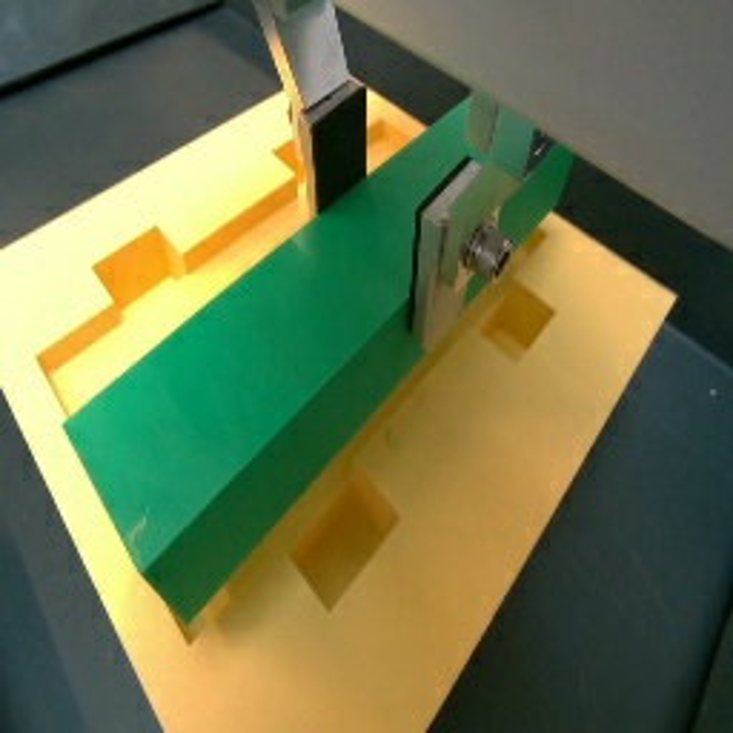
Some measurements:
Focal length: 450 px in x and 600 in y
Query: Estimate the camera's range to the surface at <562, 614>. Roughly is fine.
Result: Depth: 7 inches.
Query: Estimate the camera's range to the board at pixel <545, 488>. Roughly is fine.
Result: Depth: 6 inches.
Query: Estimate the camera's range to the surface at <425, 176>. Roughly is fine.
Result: Depth: 6 inches.
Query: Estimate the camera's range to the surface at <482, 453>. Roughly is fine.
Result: Depth: 6 inches.
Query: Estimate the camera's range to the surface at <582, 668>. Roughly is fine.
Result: Depth: 7 inches.
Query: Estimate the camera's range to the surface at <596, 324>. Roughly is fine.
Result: Depth: 8 inches.
